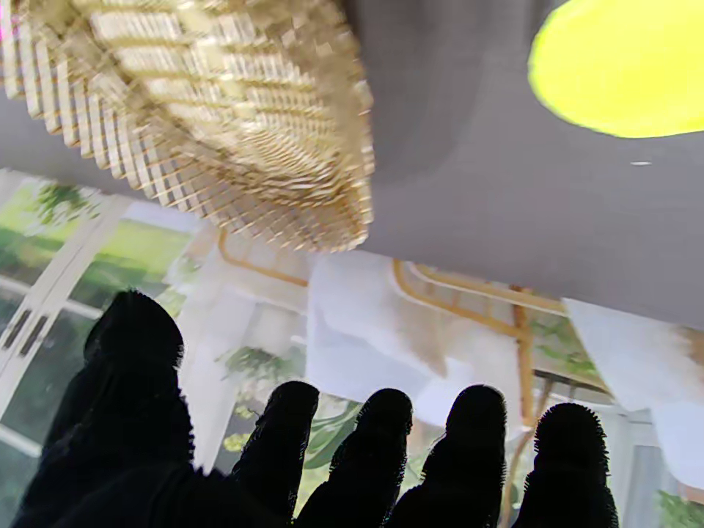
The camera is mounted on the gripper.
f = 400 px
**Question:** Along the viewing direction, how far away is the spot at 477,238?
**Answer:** Close to 0.438 m.

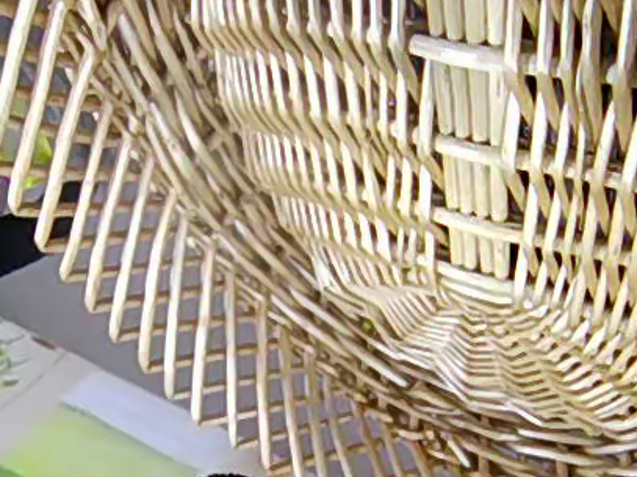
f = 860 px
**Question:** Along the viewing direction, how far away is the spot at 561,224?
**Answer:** Close to 0.214 m.

